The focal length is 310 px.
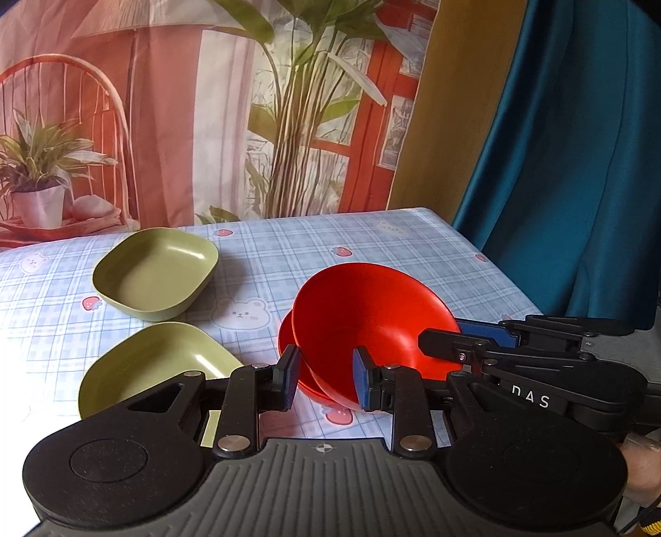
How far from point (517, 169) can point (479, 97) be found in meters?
0.180

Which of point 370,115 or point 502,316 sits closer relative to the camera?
point 502,316

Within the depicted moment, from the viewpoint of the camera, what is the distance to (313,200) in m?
0.577

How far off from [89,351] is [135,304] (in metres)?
0.080

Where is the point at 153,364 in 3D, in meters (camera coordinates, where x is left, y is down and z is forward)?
(0.154, 0.080, 0.241)

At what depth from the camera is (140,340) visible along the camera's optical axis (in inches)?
9.36

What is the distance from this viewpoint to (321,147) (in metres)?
0.509

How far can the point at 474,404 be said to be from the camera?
71mm

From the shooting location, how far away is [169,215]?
51.5 cm

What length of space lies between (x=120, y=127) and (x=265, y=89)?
24.2 centimetres

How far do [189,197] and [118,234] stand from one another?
14.9 centimetres

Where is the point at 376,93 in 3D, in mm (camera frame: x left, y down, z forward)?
(-90, -316, 464)

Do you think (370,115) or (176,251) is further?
(370,115)

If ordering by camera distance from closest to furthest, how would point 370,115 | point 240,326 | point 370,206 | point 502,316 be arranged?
point 240,326 → point 502,316 → point 370,115 → point 370,206

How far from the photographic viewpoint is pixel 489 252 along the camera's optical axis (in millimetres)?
583

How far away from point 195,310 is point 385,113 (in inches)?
17.65

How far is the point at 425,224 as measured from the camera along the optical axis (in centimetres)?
56.8

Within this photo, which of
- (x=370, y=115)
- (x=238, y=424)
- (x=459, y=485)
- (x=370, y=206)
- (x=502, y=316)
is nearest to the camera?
(x=459, y=485)

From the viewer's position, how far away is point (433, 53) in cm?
42.9

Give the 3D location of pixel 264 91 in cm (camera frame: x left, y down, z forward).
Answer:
(9.5, -29.1, 41.9)

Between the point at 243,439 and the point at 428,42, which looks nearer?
the point at 243,439

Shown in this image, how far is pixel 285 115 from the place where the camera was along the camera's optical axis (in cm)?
45.5

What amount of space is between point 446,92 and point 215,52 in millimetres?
425
